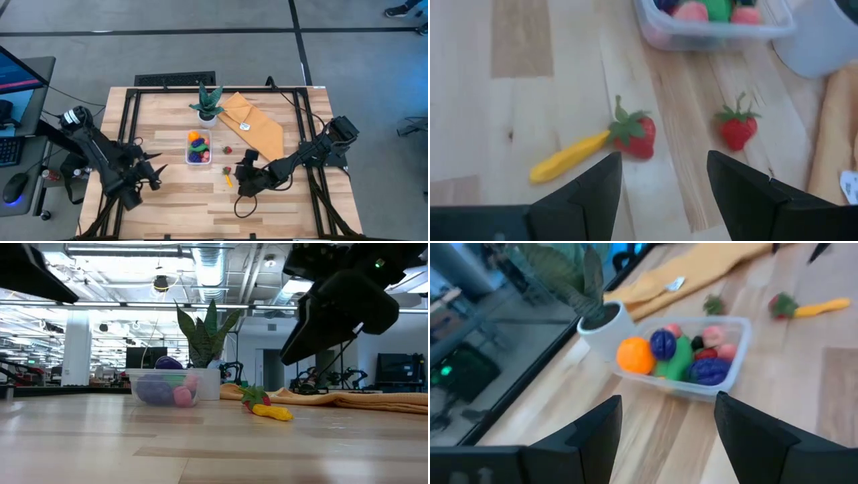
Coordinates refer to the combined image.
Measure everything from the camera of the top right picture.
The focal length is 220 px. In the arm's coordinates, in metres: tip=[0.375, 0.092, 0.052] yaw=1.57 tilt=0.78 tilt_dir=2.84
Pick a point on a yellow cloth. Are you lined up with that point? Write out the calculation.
Yellow cloth: at (838, 130)
Spot straight below the gripper: (632, 176)
Error right in the picture ≈ 0.241 m
Error up in the picture ≈ 0.061 m
Picture right, in the arm's axes = (cos(yaw), sin(yaw)) = (cos(1.57), sin(1.57)) = (0.001, 1.000)
Picture up, in the arm's axes = (-sin(yaw), cos(yaw)) = (-1.000, 0.001)
Move = error right · picture right + error up · picture up = 0.241 · (0.001, 1.000) + 0.061 · (-1.000, 0.001) = (-0.061, 0.241) m
Target = tip + move = (0.375, 0.092) + (-0.061, 0.241) = (0.314, 0.333) m
Distance to move = √((-0.061)² + 0.241²) = 0.249 m
Lined up (within 0.02 m)? 0.249 ≥ 0.02, so no
